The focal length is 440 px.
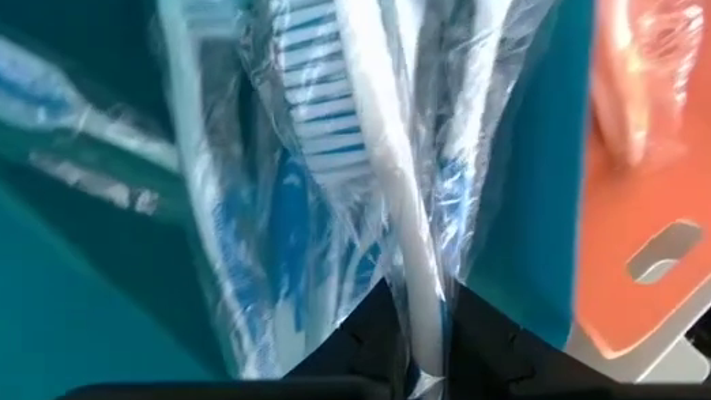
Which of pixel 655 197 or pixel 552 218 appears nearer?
pixel 552 218

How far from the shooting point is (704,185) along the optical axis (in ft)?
0.684

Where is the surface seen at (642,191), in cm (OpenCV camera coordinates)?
(14.7, -0.5, 21.9)

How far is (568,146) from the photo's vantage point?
0.108 meters

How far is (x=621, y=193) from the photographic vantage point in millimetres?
221

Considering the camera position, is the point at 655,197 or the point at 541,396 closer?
the point at 541,396

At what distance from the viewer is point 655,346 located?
0.198 metres

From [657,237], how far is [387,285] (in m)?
0.170

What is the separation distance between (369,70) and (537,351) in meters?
0.055

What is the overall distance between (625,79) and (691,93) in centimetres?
10.7

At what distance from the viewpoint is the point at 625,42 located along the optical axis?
12.9cm

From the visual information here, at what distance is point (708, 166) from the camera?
21.1cm

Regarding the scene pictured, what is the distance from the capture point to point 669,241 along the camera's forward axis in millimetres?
197

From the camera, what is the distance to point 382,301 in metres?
0.086

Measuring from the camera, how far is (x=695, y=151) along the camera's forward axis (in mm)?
217

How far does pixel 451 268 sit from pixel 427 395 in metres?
0.026

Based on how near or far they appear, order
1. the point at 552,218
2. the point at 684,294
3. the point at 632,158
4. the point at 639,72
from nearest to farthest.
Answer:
the point at 552,218 → the point at 639,72 → the point at 684,294 → the point at 632,158

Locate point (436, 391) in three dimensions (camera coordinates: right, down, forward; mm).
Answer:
(16, 38, 87)

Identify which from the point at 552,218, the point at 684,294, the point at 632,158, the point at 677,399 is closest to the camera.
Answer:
the point at 677,399

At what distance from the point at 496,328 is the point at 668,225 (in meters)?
0.181

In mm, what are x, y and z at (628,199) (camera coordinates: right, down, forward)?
(139, 0, 218)

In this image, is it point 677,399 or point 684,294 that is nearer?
point 677,399

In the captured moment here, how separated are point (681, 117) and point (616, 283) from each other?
3.86 inches
